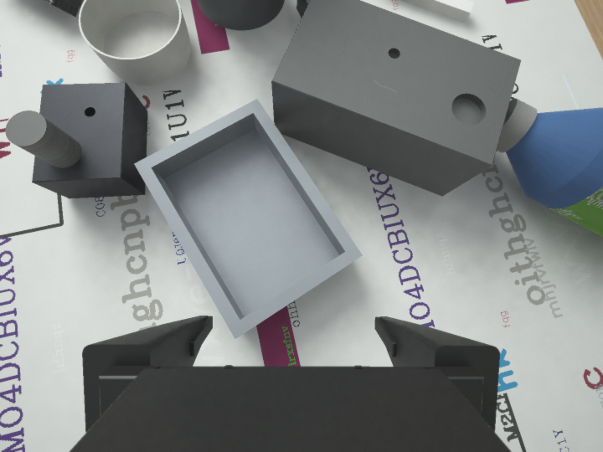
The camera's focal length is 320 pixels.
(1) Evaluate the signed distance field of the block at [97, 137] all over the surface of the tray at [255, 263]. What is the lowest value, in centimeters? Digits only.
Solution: 0.5
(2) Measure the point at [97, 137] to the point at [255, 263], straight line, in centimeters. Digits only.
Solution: 11.7
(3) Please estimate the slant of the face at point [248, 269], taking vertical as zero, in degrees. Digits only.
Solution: 90
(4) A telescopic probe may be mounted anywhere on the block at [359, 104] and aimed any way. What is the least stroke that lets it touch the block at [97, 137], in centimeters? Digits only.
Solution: 8.8
